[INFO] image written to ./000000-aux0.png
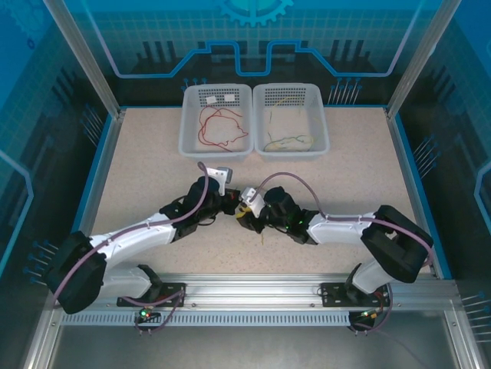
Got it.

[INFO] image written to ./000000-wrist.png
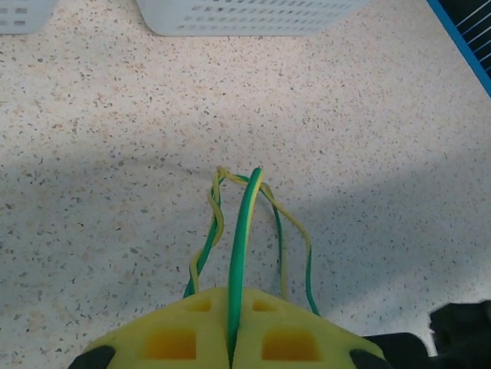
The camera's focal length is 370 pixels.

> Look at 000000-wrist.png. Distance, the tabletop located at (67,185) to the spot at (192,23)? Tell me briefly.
I get 0.156 meters.
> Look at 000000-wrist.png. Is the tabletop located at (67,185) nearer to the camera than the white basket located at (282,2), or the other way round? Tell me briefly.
Looks like the tabletop.
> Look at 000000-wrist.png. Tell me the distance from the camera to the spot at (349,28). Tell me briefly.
Roughly 0.441 meters from the viewpoint.
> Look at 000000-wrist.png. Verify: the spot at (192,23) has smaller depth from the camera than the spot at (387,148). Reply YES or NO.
YES
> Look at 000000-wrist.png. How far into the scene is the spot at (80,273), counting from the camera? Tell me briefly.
Somewhere near 0.197 meters.
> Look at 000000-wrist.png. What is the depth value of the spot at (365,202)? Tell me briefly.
It's roughly 0.330 meters from the lens.
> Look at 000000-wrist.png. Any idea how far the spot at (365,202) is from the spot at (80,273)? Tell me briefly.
I'd say 0.240 meters.
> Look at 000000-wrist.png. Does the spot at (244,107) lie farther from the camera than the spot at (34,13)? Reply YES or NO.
YES
